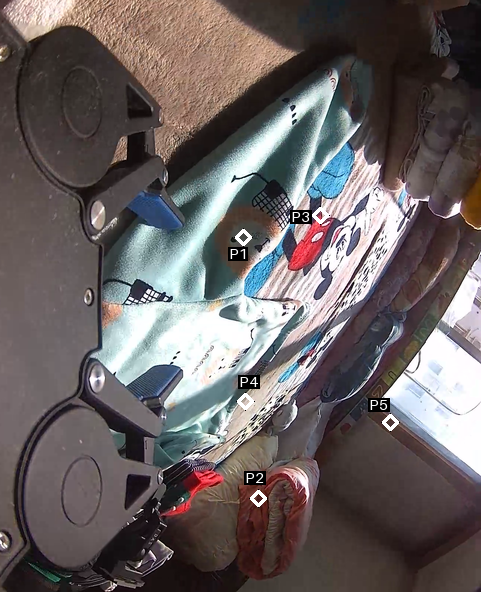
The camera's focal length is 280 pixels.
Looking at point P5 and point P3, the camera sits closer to point P3.
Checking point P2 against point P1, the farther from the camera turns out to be point P2.
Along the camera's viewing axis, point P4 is 57 centimeters out.
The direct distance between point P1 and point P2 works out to 106 centimeters.
